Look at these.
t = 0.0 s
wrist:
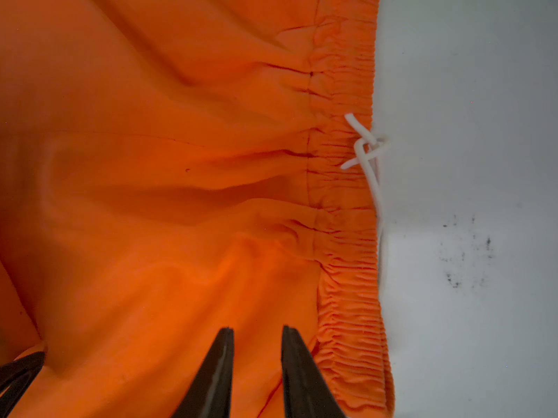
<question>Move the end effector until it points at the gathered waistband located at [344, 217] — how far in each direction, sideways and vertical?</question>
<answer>6.3cm to the right / 0.9cm up.</answer>
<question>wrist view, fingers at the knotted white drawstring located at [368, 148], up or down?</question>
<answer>Up.</answer>
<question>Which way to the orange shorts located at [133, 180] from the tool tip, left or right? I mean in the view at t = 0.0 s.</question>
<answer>Left.</answer>
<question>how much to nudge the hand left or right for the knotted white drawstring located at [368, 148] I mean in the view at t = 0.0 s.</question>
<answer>8.2cm to the right.</answer>
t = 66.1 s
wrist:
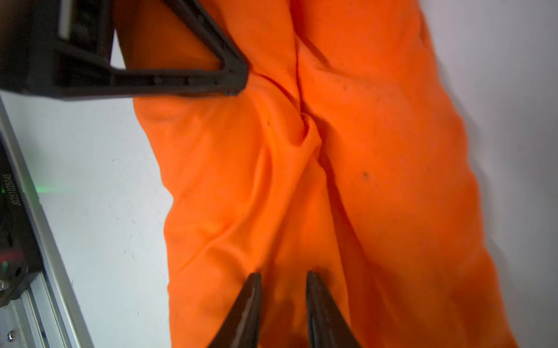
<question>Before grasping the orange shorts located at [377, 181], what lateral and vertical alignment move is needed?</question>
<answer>4.9cm to the right / 4.0cm up.</answer>
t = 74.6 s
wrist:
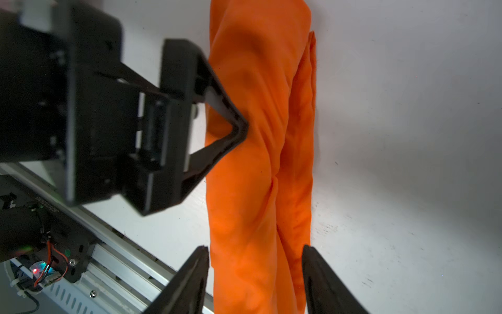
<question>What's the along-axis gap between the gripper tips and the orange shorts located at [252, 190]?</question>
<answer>Around 4.3cm.</answer>
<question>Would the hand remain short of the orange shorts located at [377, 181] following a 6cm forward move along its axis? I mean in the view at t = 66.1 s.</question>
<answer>Nope.</answer>
